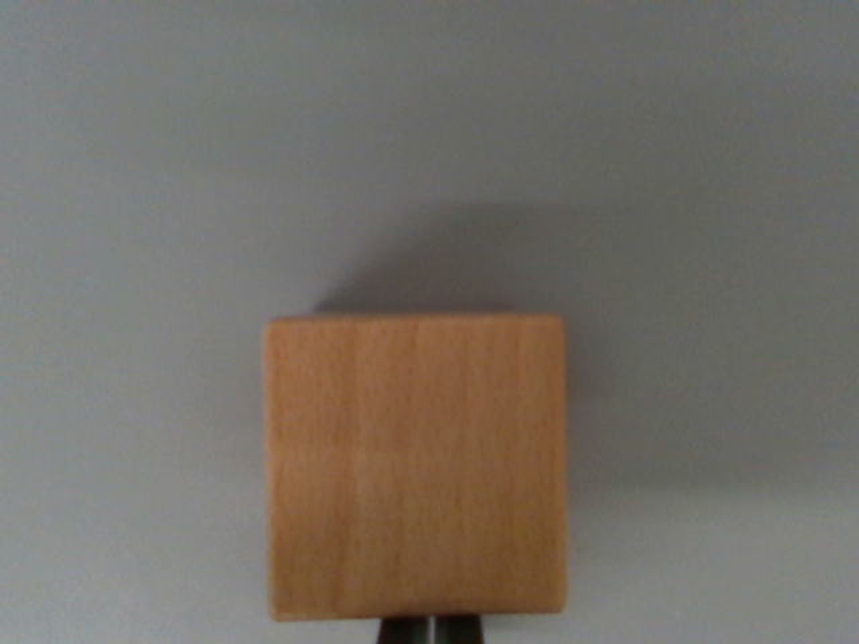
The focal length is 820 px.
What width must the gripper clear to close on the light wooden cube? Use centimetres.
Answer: 4.3 cm
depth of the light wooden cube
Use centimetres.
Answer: 11.8 cm
